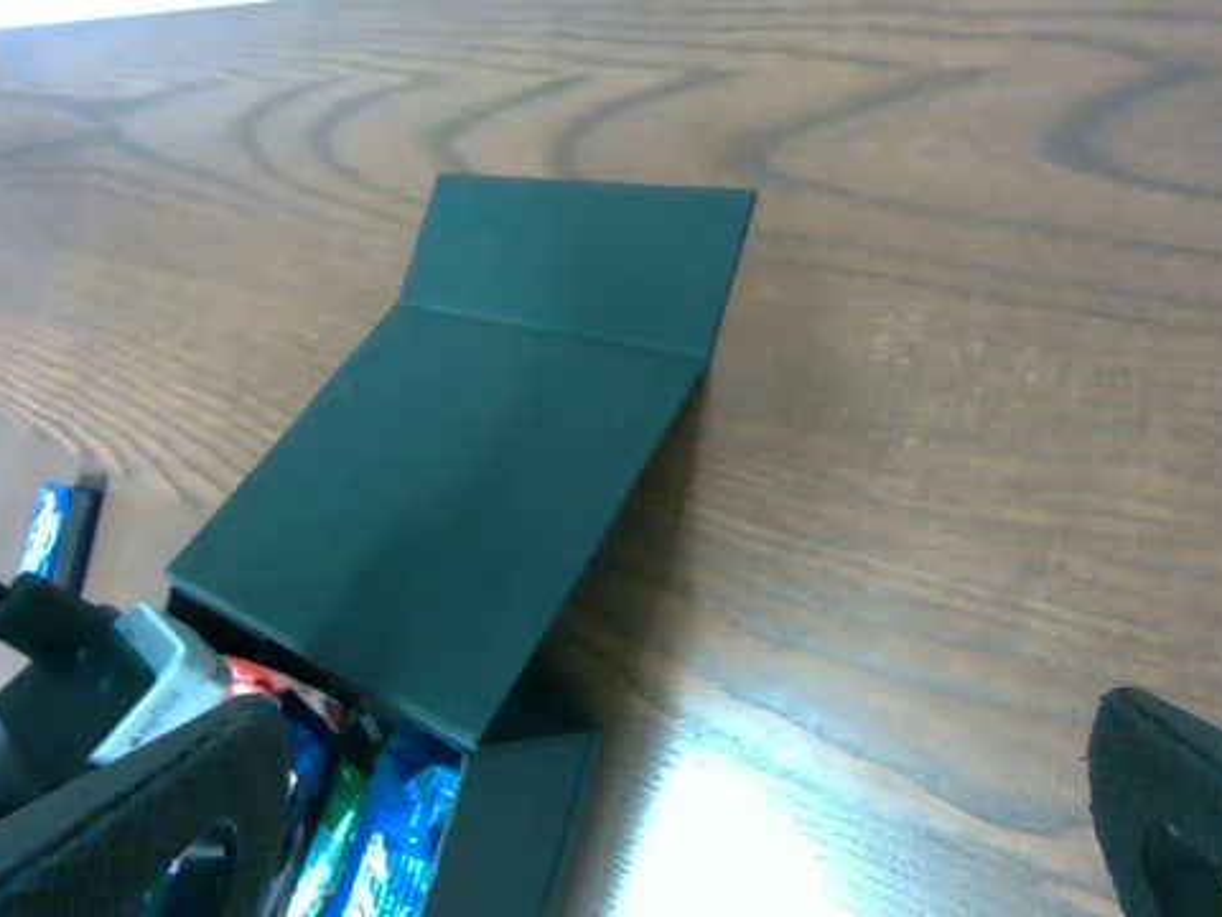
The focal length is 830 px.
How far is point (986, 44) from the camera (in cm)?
33.0
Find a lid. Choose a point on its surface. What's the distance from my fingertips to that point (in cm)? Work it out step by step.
Where the fingertips would meet: at (675, 757), depth: about 9.5 cm
Lid: at (393, 548), depth: about 34.7 cm
Ahead = object depth - fingertip depth = 34.7 - 9.5 = 25.2 cm
Right of the fingertips: about -11.9 cm
Down from the fingertips: about 0.5 cm
Total distance = sqrt(ahead^2 + right^2 + down^2) = sqrt(25.2^2 + (-11.9)^2 + 0.5^2) = 27.9 cm
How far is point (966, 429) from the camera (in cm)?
30.5
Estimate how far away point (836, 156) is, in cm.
35.2
